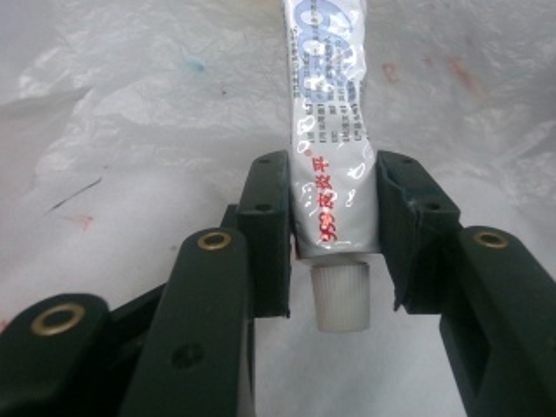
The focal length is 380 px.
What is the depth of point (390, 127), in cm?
19.4
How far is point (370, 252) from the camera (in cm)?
8.7
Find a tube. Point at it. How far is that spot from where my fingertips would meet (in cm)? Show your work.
Where the fingertips would meet: at (329, 192), depth ≈ 10.8 cm
Tube: at (332, 152), depth ≈ 8.8 cm
Forward = object depth - fingertip depth = 8.8 - 10.8 = -2.0 cm
Right of the fingertips ≈ 0.0 cm
Down from the fingertips ≈ -0.9 cm
Distance = sqrt(forward^2 + right^2 + down^2) = sqrt((-2.0)^2 + 0.0^2 + (-0.9)^2) = 2.2 cm
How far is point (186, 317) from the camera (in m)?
0.054
